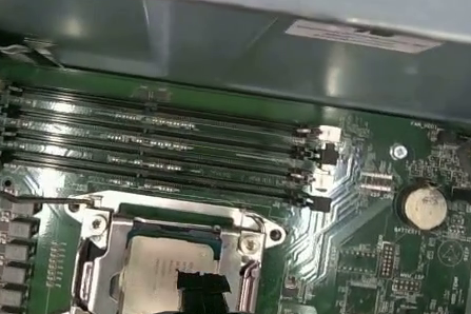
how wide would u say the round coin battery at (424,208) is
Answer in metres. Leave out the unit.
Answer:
0.023
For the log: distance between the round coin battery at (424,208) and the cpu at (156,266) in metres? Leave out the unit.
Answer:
0.127
